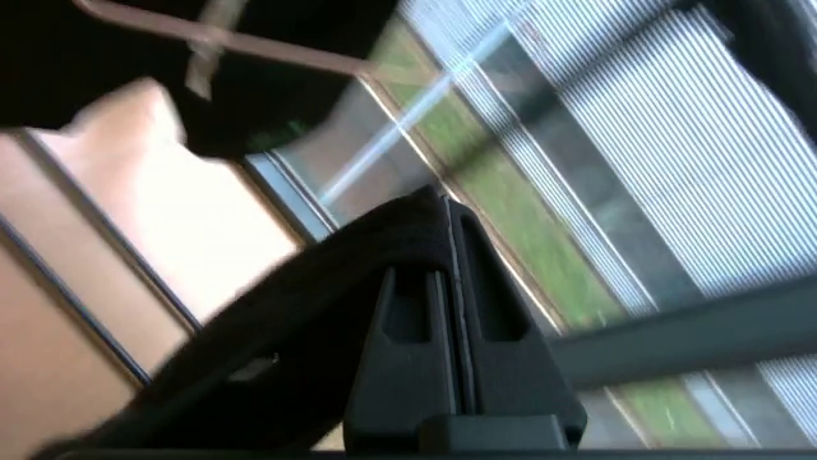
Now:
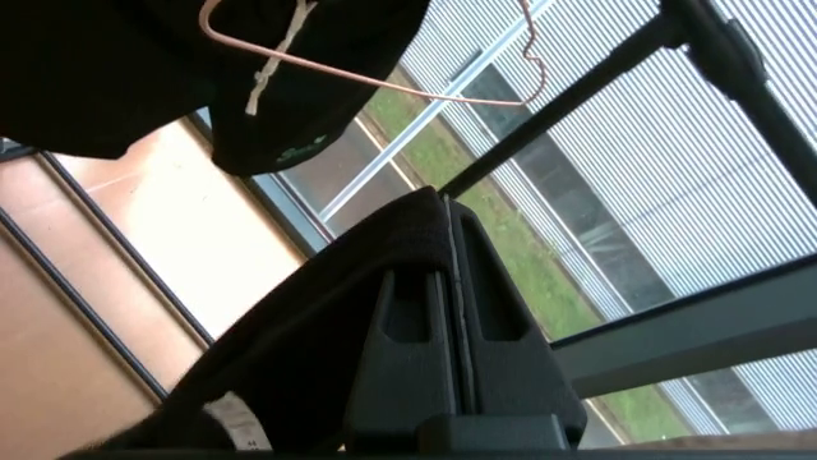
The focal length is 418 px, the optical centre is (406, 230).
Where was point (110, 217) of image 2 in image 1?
[93, 197]
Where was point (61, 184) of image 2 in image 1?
[41, 161]
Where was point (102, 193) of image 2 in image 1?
[87, 172]
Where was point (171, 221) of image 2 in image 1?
[163, 201]
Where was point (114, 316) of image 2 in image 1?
[102, 299]
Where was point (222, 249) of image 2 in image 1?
[216, 231]
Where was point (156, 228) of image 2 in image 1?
[147, 208]
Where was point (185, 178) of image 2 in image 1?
[178, 155]
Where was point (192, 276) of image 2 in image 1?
[184, 258]
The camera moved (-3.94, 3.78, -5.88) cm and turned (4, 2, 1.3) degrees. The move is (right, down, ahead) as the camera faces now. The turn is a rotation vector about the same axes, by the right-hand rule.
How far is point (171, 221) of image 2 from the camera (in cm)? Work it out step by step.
Match in image 1: (163, 201)
Lens distortion: small
Corrected for the turn = (163, 201) rotated by (-4, -2, -1.3) degrees = (143, 236)
Parallax in x = 143 − 171 = -28 px
Pixels from centre = 143 − 406 = -263 px
Depth = (focal length × move right − pixels from centre × move ahead) ÷ parallax = (418 × (-3.94) − (-263) × (-5.88)) ÷ (-28) = (-1646.92 − 1546.44) ÷ (-28) = -3193.36 ÷ (-28) = 114.0 cm
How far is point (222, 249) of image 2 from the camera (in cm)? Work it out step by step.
Match in image 1: (216, 231)
Lens distortion: small
Corrected for the turn = (216, 231) rotated by (-4, -2, -1.3) degrees = (198, 265)
Parallax in x = 198 − 222 = -24 px
Pixels from centre = 198 − 406 = -208 px
Depth = (focal length × move right − pixels from centre × move ahead) ÷ parallax = (418 × (-3.94) − (-208) × (-5.88)) ÷ (-24) = (-1646.92 − 1223.04) ÷ (-24) = -2869.96 ÷ (-24) = 119.6 cm
